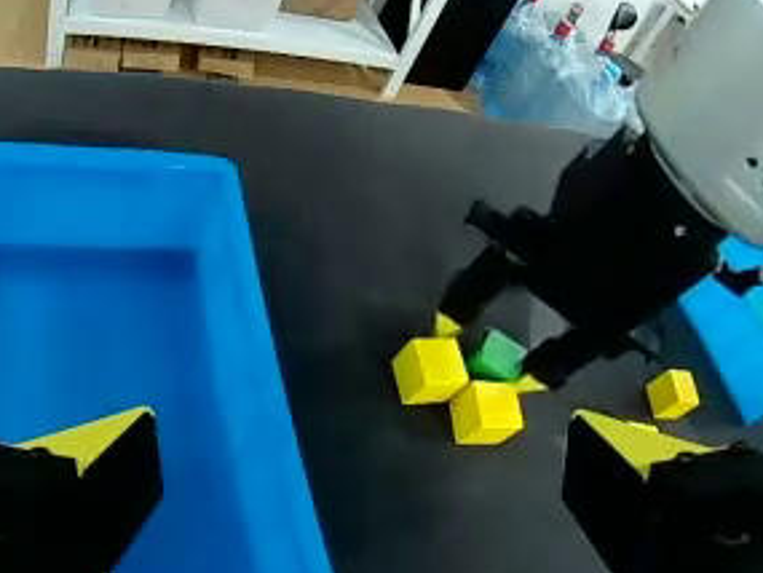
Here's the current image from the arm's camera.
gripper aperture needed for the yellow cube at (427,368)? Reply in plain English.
Close to 41 mm.
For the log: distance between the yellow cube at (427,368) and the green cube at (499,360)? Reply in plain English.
56 mm or so.
